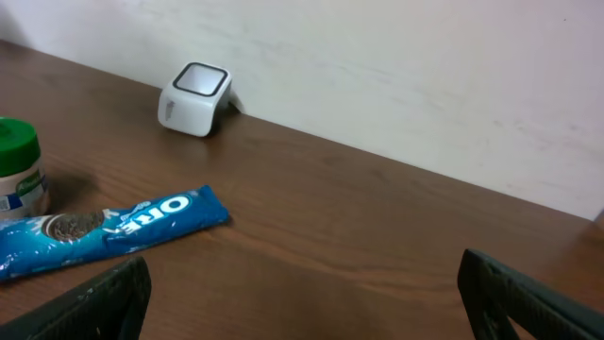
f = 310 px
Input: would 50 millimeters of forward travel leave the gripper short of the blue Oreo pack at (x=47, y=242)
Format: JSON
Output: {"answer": true}
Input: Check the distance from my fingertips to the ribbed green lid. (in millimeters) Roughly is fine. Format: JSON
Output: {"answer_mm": 275}
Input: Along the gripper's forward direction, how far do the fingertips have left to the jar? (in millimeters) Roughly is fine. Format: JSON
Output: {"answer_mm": 153}
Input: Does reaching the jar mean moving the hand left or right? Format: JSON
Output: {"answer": "left"}
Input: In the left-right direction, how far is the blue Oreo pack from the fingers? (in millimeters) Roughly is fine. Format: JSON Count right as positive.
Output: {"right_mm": -202}
